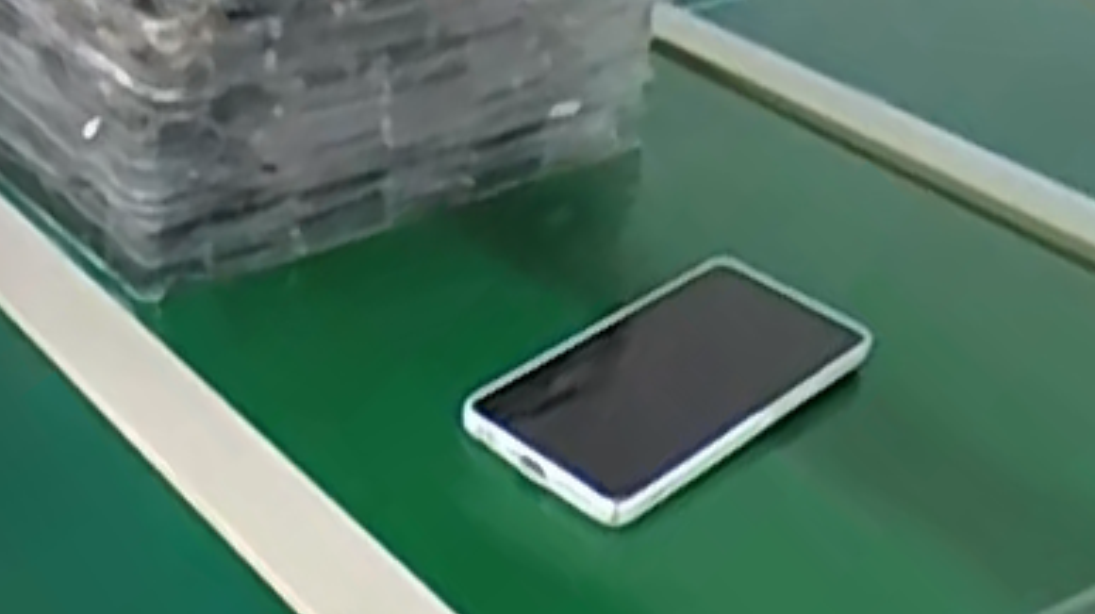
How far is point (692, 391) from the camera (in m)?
0.640
